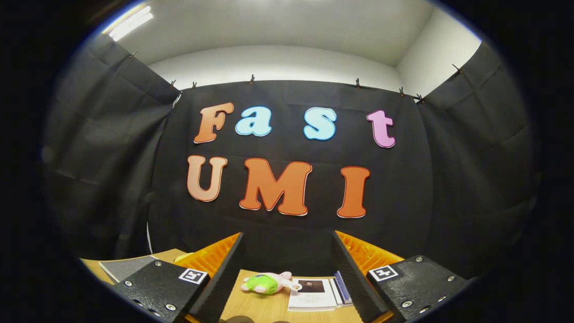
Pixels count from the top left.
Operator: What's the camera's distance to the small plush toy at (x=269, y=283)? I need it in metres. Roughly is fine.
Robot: 0.44 metres
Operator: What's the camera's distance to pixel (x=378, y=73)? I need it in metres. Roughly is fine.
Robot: 1.56 metres
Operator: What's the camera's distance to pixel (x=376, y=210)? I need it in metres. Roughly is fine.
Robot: 0.78 metres
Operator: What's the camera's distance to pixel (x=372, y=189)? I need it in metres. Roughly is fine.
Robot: 0.82 metres
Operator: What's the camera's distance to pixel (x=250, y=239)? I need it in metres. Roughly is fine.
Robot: 0.79 metres
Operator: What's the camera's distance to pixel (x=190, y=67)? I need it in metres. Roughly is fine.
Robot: 1.63 metres
